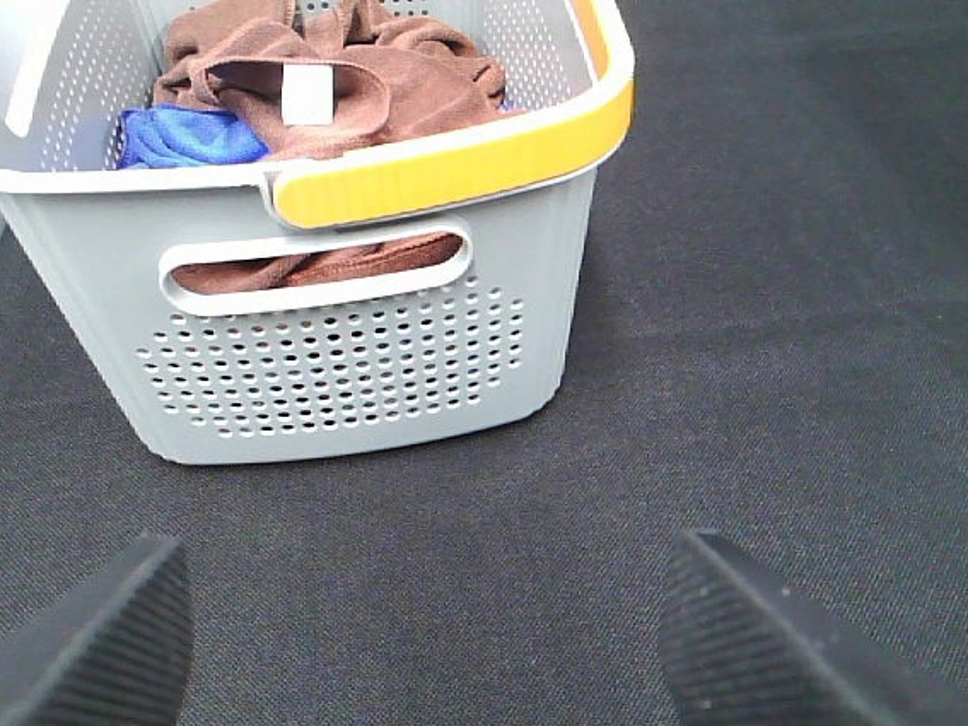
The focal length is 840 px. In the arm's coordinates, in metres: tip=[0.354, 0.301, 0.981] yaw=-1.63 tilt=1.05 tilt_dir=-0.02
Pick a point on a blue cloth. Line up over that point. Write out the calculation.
Blue cloth: at (188, 142)
Going straight down, the gripper lands: below the image
Offset right in the image ≈ -0.146 m
Offset up in the image ≈ 0.366 m
Image right, in the arm's axes = (cos(yaw), sin(yaw)) = (cos(-1.63), sin(-1.63)) = (-0.059, -0.998)
Image up, in the arm's axes = (-sin(yaw), cos(yaw)) = (0.998, -0.059)
Move = offset right × image right + offset up × image up = -0.146 × (-0.059, -0.998) + 0.366 × (0.998, -0.059) = (0.374, 0.124) m
New position = tip + move = (0.354, 0.301) + (0.374, 0.124) = (0.728, 0.425) m
Length of the move = √(0.374² + 0.124²) = 0.394 m
Lined up before moving (within 0.02 m)? 0.394 ≥ 0.02, so no
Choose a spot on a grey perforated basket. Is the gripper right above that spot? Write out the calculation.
Grey perforated basket: at (357, 359)
Going straight down, the gripper lands: below the image
Offset right in the image ≈ -0.036 m
Offset up in the image ≈ 0.190 m
Image right, in the arm's axes = (cos(yaw), sin(yaw)) = (cos(-1.63), sin(-1.63)) = (-0.059, -0.998)
Image up, in the arm's axes = (-sin(yaw), cos(yaw)) = (0.998, -0.059)
Move = offset right × image right + offset up × image up = -0.036 × (-0.059, -0.998) + 0.190 × (0.998, -0.059) = (0.192, 0.025) m
New position = tip + move = (0.354, 0.301) + (0.192, 0.025) = (0.546, 0.326) m
Length of the move = √(0.192² + 0.025²) = 0.194 m
Lined up (within 0.02 m)? 0.194 ≥ 0.02, so no
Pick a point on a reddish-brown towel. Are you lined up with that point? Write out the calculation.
Reddish-brown towel: at (344, 77)
Going straight down, the gripper lands: below the image
Offset right in the image ≈ -0.050 m
Offset up in the image ≈ 0.365 m
Image right, in the arm's axes = (cos(yaw), sin(yaw)) = (cos(-1.63), sin(-1.63)) = (-0.059, -0.998)
Image up, in the arm's axes = (-sin(yaw), cos(yaw)) = (0.998, -0.059)
Move = offset right × image right + offset up × image up = -0.050 × (-0.059, -0.998) + 0.365 × (0.998, -0.059) = (0.367, 0.028) m
New position = tip + move = (0.354, 0.301) + (0.367, 0.028) = (0.721, 0.329) m
Length of the move = √(0.367² + 0.028²) = 0.368 m
Lined up (within 0.02 m)? 0.368 ≥ 0.02, so no
